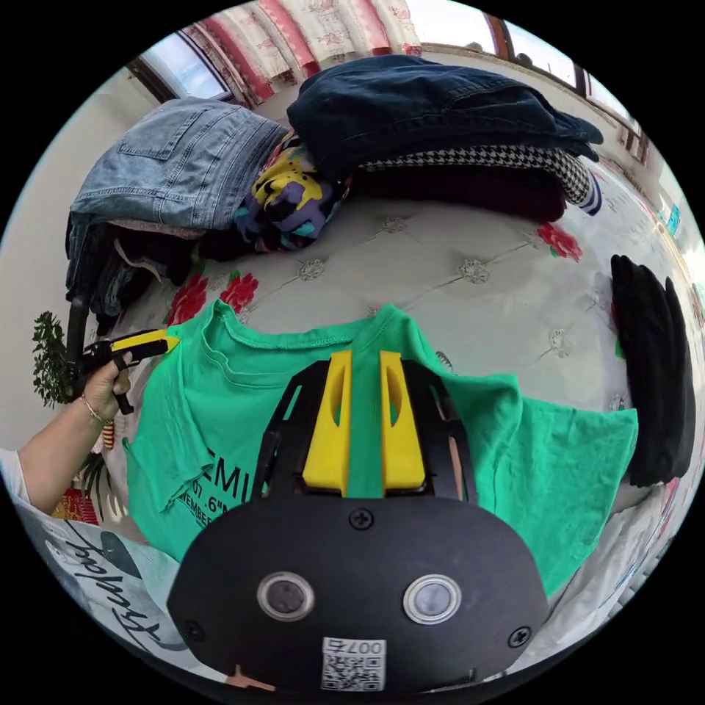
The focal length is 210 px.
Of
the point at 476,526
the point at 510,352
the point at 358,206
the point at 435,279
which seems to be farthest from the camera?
the point at 358,206

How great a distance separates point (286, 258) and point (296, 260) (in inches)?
0.78

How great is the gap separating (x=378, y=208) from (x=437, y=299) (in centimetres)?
17.3

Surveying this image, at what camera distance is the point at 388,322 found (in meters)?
0.191

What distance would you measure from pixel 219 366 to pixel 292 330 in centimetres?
11.2

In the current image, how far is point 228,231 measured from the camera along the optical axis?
0.832ft

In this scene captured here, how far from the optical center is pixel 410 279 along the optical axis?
8.26 inches

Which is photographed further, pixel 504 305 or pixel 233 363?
pixel 233 363

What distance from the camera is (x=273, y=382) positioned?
0.211m

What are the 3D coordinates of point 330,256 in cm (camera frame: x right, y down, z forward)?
(-2.6, -13.2, 24.8)

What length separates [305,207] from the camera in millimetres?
192

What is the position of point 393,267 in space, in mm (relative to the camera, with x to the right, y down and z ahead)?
(48, -103, 219)

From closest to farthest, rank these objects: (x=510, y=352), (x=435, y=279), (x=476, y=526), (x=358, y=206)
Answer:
(x=476, y=526)
(x=510, y=352)
(x=435, y=279)
(x=358, y=206)

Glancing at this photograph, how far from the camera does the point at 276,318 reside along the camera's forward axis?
0.244 metres

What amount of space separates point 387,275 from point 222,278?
283mm

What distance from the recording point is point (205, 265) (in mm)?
342

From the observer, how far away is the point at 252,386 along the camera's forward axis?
0.217 m

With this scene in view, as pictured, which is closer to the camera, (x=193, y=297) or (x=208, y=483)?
(x=208, y=483)

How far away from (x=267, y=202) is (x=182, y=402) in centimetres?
28.4

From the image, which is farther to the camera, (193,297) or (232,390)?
(193,297)

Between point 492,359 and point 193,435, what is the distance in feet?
1.173

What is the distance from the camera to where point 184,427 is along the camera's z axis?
0.226 meters

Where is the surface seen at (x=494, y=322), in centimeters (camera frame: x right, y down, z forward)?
(14.2, -3.6, 17.4)
